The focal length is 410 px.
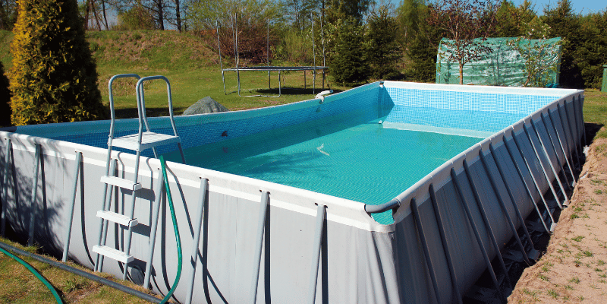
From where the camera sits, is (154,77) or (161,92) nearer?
(154,77)

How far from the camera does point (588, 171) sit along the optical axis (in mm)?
6340

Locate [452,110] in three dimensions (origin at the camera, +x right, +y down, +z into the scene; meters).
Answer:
(4.29, -1.19, 11.93)

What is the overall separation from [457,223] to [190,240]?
2022 mm

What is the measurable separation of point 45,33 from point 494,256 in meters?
7.08

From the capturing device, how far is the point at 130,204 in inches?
125

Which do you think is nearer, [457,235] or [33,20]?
[457,235]

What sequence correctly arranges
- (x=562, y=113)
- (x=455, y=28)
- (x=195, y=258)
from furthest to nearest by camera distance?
1. (x=455, y=28)
2. (x=562, y=113)
3. (x=195, y=258)

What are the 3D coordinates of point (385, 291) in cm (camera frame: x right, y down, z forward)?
(46, 78, 231)

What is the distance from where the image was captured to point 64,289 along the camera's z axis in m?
3.07

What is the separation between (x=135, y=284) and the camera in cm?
324

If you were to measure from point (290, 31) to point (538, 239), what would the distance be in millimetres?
23511

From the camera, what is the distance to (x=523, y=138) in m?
5.23

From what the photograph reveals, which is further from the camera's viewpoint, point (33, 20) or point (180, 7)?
point (180, 7)

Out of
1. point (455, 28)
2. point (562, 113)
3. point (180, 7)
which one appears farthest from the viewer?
point (180, 7)

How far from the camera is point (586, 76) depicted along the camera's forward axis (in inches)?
602

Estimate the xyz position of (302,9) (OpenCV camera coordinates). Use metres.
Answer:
(-0.10, -12.67, 36.91)

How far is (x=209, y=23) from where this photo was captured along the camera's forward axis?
90.1ft

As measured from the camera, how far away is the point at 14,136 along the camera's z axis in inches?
146

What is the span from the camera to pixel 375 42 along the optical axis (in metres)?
18.9

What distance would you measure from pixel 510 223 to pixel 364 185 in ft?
7.59

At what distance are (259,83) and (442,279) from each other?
49.1 ft

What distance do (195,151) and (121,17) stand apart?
98.8 feet
